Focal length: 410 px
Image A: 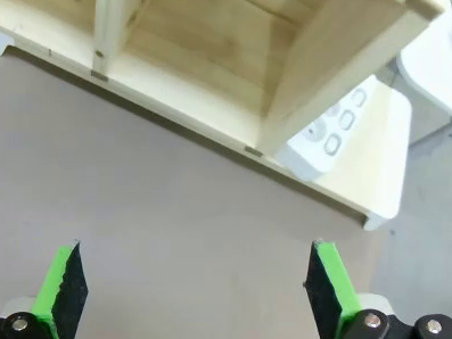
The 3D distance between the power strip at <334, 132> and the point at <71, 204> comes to 31.1 cm.
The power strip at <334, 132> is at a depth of 47.0 cm.
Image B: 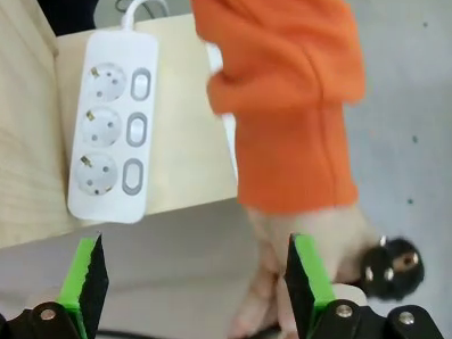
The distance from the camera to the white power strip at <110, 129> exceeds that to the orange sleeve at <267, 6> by 13.7 cm.
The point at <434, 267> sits 146.9 cm from the camera.
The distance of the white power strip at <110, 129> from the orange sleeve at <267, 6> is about 19.3 cm.
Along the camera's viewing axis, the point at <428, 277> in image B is 145.9 cm out.
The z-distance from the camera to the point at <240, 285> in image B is 44.6 cm.
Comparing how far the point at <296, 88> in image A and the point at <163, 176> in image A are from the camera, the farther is the point at <163, 176> in image A.
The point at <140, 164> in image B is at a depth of 35.6 cm.
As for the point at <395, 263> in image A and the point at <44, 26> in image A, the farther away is the point at <395, 263> in image A.
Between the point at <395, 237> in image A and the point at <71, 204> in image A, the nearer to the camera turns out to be the point at <71, 204> in image A.
